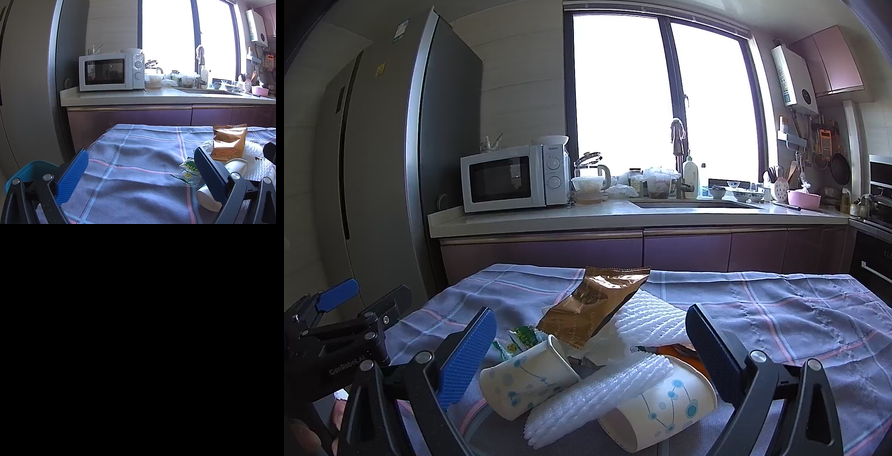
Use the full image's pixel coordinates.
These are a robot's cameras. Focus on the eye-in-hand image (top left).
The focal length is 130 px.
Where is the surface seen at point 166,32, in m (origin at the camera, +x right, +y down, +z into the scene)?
(0.308, -0.875, 1.226)

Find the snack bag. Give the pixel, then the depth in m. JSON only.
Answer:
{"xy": [228, 147], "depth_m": 0.200}

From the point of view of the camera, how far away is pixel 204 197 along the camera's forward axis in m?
0.15

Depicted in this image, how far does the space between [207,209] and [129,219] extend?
0.415 feet

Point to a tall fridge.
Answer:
(22,80)

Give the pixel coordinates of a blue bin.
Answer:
[30,172]

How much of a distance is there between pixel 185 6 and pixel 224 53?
791 millimetres

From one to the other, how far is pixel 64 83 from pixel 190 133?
0.75 meters

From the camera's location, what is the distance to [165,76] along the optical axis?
4.220 ft

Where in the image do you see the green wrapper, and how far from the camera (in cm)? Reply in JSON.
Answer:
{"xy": [190, 171], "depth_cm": 22.3}

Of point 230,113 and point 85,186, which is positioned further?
point 230,113

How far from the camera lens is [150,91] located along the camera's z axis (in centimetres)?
87.3

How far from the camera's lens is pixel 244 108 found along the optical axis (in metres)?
0.76

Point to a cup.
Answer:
[210,197]

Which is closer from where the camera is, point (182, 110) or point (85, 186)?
point (85, 186)

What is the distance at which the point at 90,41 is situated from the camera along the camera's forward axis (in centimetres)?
107.5

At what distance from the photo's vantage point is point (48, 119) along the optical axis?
0.58m

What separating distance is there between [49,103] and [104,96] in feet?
0.99

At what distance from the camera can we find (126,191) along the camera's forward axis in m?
0.20

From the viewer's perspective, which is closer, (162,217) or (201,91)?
(162,217)

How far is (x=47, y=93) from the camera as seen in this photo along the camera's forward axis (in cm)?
55.0

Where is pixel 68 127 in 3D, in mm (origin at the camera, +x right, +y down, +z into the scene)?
(-443, 102, 750)
